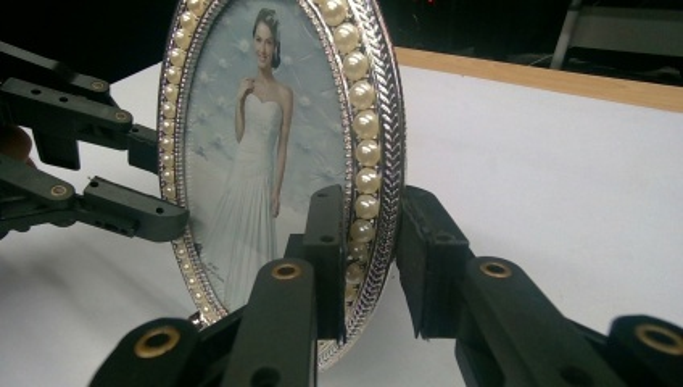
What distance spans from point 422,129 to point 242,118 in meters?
0.210

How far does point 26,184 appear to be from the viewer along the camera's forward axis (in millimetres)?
135

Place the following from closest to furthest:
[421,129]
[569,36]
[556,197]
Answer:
[556,197]
[421,129]
[569,36]

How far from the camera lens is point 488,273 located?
0.069 metres

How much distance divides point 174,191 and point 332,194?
0.372ft

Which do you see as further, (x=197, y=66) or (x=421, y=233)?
(x=197, y=66)

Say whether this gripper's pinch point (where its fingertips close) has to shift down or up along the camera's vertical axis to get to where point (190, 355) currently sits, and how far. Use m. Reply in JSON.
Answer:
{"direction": "down", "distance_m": 0.018}

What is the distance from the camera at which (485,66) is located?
44.4 centimetres

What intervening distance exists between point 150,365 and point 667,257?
265 millimetres

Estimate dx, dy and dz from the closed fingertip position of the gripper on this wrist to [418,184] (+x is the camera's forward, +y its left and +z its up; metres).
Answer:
(0.153, -0.050, 0.013)

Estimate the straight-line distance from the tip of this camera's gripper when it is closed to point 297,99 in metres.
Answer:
0.045

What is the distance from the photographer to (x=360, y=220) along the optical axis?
0.304 feet

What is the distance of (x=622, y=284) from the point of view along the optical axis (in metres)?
0.191

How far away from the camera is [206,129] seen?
0.163m

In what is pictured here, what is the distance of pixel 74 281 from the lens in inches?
8.91

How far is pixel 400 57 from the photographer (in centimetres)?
48.7

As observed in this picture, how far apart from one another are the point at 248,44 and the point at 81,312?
19.4cm

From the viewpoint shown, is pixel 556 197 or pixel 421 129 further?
pixel 421 129

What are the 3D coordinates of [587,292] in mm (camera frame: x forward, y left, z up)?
(190, -135, -54)

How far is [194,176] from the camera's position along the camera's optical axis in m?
0.172

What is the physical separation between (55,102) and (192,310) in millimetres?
127

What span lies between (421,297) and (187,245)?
135 millimetres

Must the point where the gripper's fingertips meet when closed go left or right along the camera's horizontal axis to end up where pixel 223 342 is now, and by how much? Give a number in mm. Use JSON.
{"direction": "left", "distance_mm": 30}

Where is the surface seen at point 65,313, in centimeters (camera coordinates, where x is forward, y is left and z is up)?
(20.9, 16.5, -7.2)

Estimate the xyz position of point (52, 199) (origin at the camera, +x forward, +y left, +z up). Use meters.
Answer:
(0.136, 0.113, -0.002)

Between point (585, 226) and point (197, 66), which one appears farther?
point (585, 226)

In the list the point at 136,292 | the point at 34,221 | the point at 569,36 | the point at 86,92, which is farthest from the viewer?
the point at 569,36
